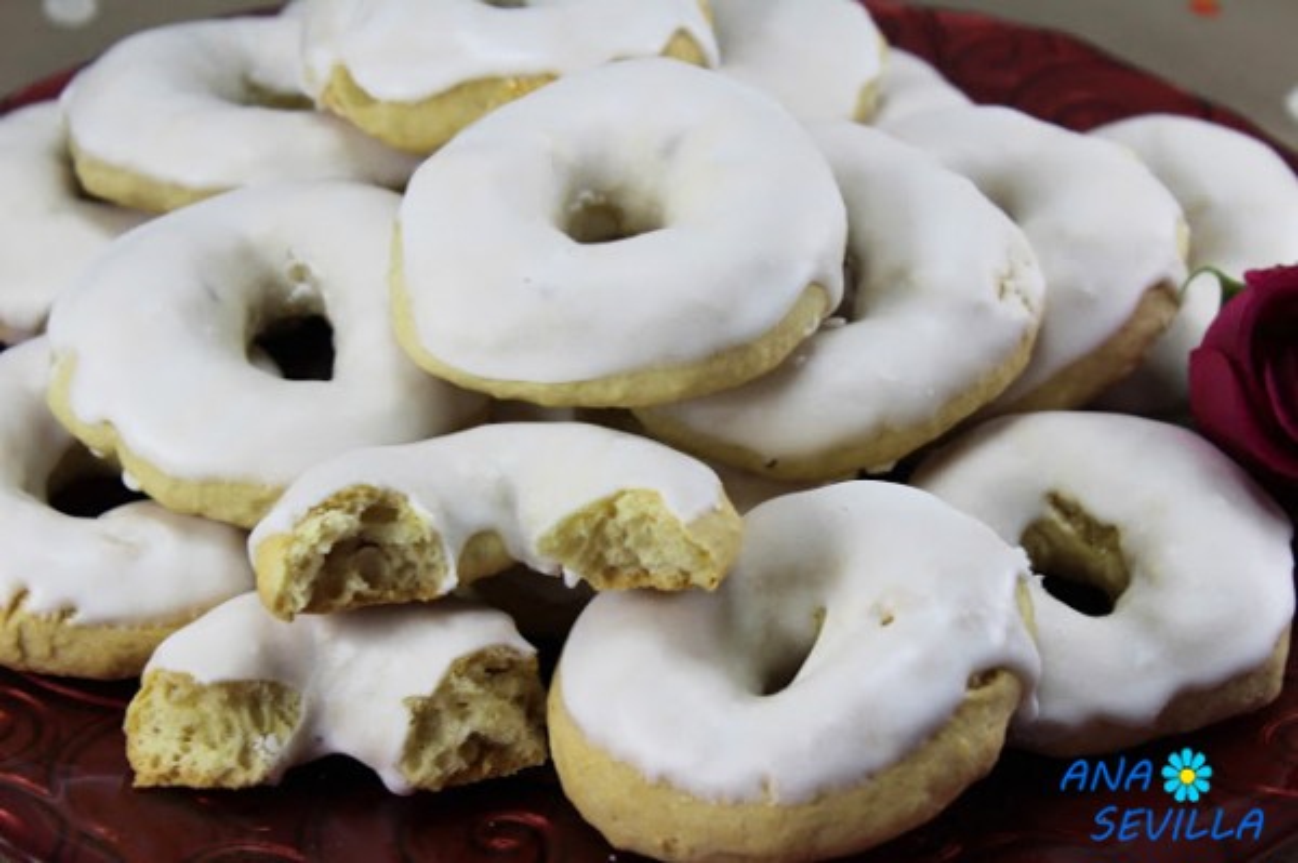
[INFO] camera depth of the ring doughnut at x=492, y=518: 0.461m
